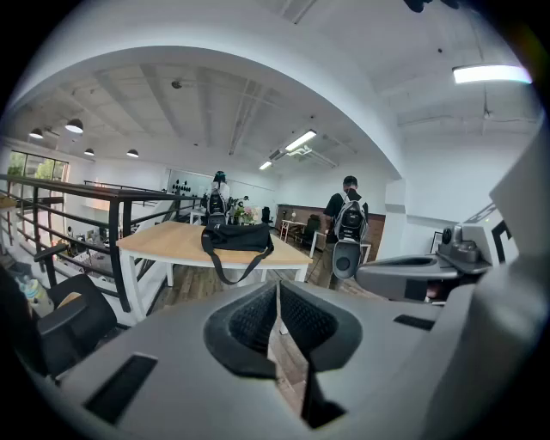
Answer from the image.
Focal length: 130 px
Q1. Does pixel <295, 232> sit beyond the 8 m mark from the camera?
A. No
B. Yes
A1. A.

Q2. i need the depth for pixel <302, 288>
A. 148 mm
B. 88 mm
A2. B.

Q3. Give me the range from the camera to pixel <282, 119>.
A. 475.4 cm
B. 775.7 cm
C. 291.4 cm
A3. C.

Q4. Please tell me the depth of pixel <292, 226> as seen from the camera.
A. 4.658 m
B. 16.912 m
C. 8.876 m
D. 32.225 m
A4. A.

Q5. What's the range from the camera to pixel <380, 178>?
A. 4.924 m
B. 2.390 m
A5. B.

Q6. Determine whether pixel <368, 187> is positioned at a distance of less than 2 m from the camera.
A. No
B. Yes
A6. A.

